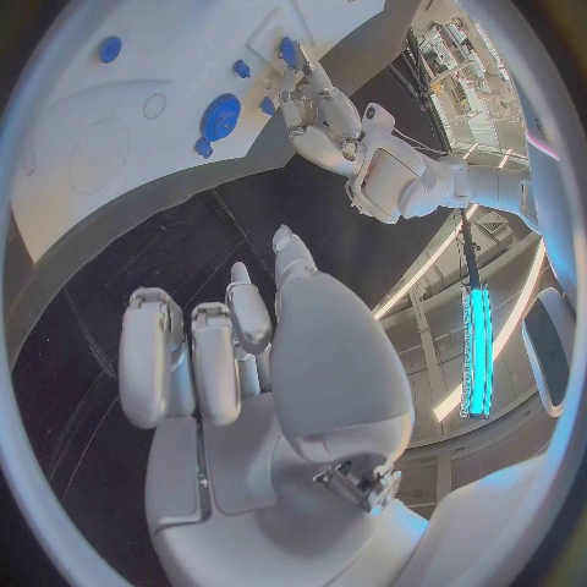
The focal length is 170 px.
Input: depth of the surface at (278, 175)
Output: Approx. 83.1 cm.
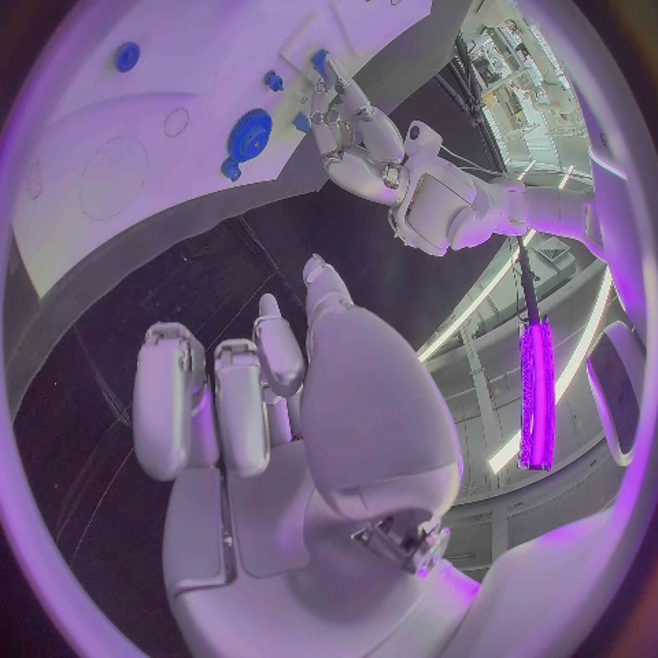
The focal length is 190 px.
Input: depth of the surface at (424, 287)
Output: Approx. 111.6 cm.
